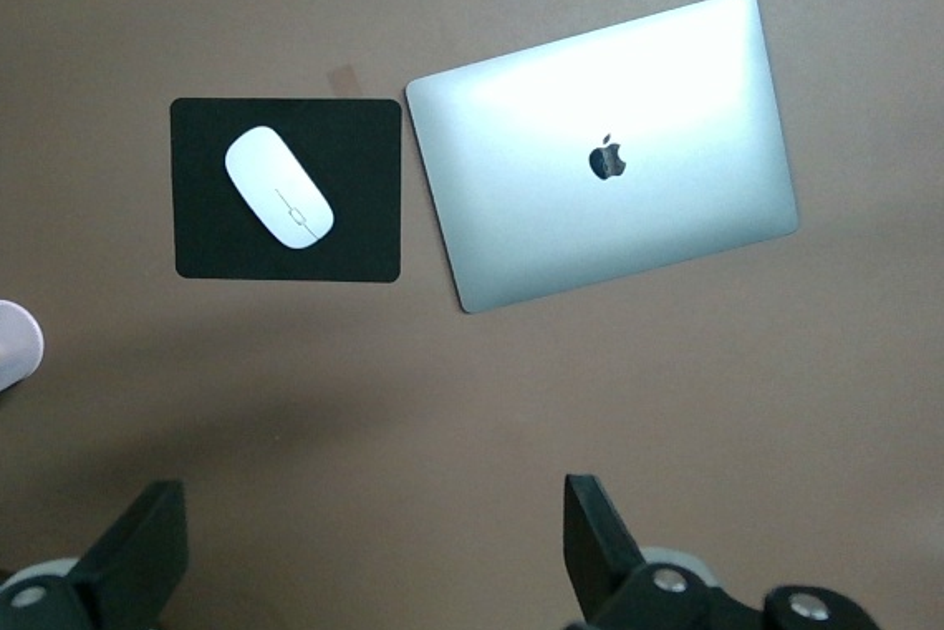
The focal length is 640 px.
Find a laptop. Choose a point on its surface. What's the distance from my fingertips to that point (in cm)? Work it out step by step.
Where the fingertips would meet: pixel (378, 492), depth ≈ 16.4 cm
Laptop: pixel (615, 151), depth ≈ 55.0 cm
Ahead = object depth − fingertip depth = 55.0 − 16.4 = 38.6 cm
Right of the fingertips ≈ 17.9 cm
Down from the fingertips ≈ -14.6 cm
Straight-line distance = √(ahead² + right² + down²) = √(38.6² + 17.9² + (-14.6)²) = 45.0 cm
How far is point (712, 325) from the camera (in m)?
0.574
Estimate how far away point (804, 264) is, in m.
0.563
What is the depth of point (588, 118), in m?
0.548
